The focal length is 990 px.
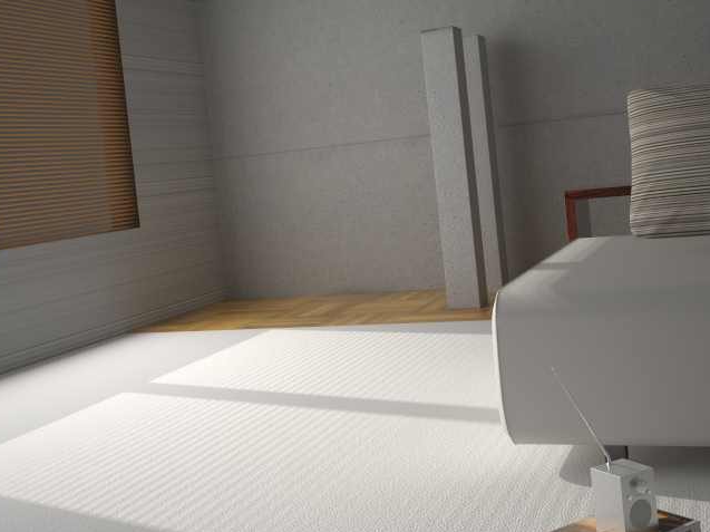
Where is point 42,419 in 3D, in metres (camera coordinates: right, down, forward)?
(-1.30, 0.64, 4.12)

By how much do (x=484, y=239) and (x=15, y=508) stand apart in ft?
13.4

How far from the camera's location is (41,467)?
339 cm

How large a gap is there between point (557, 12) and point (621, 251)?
3417 mm

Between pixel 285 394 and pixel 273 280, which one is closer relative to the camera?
pixel 285 394

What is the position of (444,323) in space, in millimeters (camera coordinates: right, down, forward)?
(493, 319, 5508)

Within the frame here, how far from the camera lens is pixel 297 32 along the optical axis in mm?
7164

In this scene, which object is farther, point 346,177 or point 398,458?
point 346,177

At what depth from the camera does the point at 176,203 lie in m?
7.04

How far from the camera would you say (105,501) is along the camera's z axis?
116 inches

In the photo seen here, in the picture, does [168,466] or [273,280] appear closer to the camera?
[168,466]

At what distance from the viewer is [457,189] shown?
590 cm

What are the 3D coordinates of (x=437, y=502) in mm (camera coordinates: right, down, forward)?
(218, 626, 2671)

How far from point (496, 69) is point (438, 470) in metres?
4.26

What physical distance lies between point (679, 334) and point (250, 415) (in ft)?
5.93

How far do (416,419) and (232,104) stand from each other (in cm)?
444

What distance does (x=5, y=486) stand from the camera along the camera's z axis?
3.21 meters

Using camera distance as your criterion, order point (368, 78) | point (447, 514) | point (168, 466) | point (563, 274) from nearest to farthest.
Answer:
point (447, 514) < point (563, 274) < point (168, 466) < point (368, 78)

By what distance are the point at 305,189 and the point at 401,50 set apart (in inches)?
49.0

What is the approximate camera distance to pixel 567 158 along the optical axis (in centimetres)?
658

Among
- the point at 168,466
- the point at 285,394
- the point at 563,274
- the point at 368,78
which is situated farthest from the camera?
the point at 368,78

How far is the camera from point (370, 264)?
7.19m

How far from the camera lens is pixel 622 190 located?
4.15 metres
